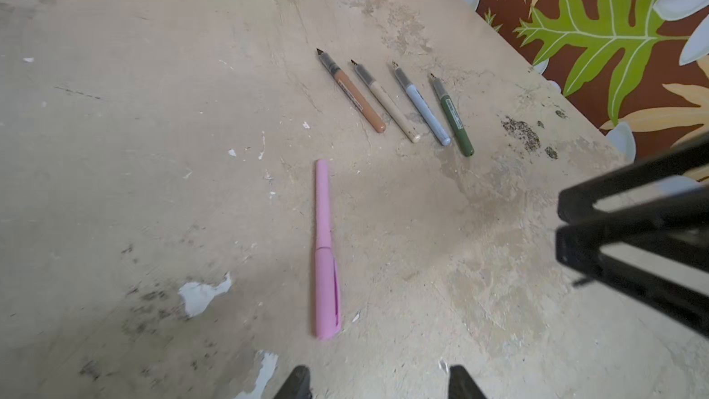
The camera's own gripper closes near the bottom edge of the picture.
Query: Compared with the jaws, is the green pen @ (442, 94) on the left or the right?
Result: right
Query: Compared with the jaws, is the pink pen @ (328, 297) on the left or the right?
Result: left
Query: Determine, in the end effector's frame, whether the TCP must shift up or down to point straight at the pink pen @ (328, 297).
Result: down
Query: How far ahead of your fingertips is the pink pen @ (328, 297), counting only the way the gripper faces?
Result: 99 mm
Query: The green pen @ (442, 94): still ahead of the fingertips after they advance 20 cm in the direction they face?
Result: yep
